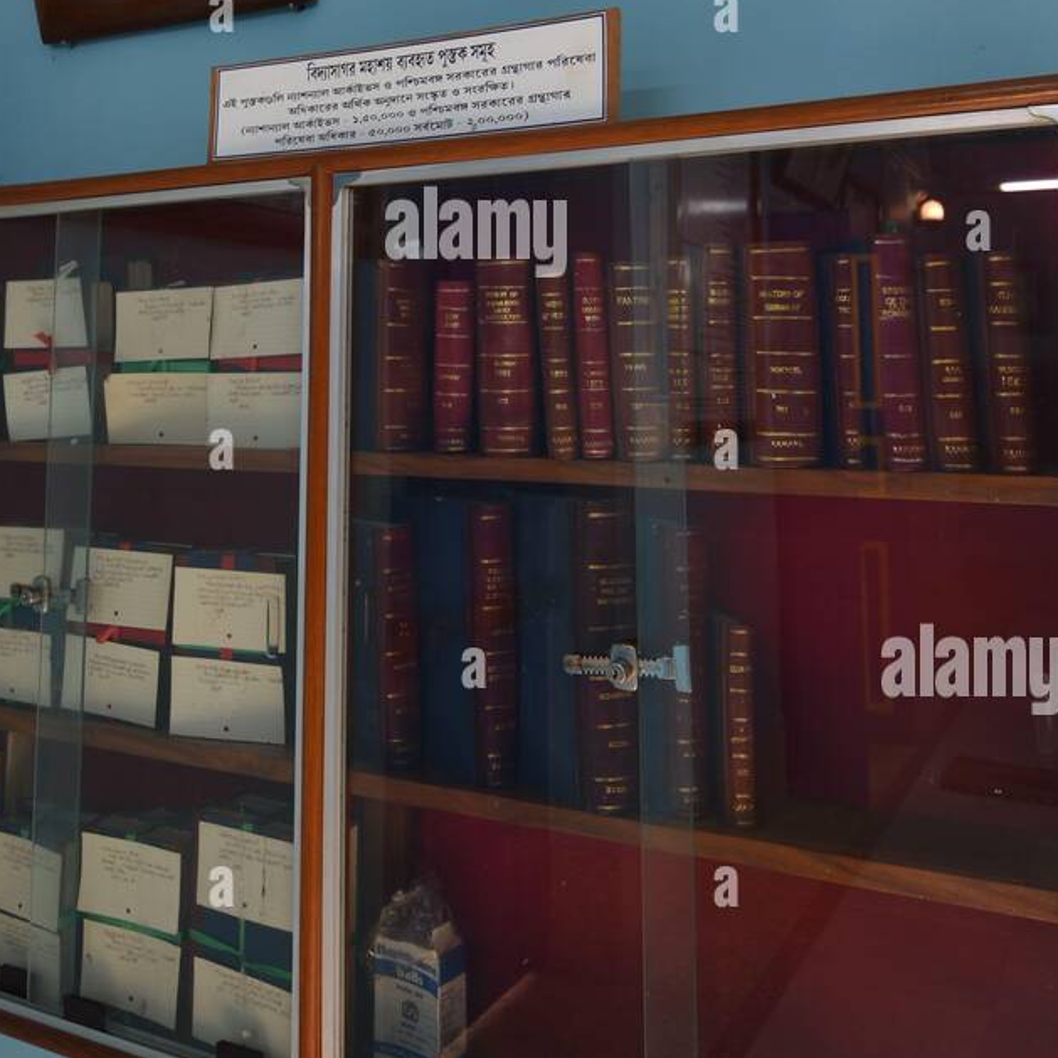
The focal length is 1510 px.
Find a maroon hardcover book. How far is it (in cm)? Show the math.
Position in the image: (597, 640)
Edge pixels: (604, 498), (609, 813)
Size in pixels = sqrt((609 - 604)**2 + (813 - 498)**2) = 315 px
Real size ~ 25.1 cm
Distance from the camera = focal length * real size / size in pixels = 1510 * 25.1 / 315 = 120.3 cm
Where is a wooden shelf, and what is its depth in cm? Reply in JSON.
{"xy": [813, 850], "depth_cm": 111.2}
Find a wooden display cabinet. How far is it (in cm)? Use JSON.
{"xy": [774, 759], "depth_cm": 114.0}
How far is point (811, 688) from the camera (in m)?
1.126
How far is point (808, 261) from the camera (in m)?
1.136
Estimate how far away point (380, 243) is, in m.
1.320
